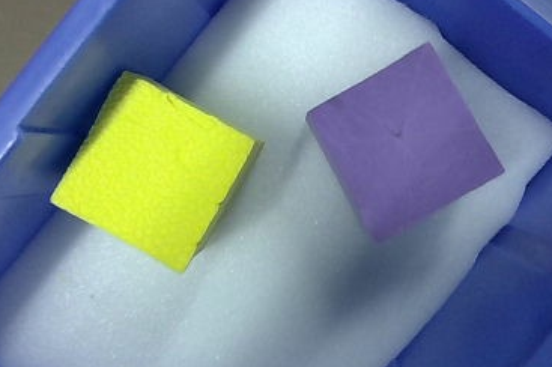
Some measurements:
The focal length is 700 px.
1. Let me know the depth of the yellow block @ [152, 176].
27.5 cm.
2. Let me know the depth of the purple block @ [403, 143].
28.0 cm.
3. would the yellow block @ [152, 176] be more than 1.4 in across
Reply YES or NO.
YES.
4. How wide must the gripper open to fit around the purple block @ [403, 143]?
5.9 cm.
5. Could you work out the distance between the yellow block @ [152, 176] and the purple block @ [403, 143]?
10.1 cm.
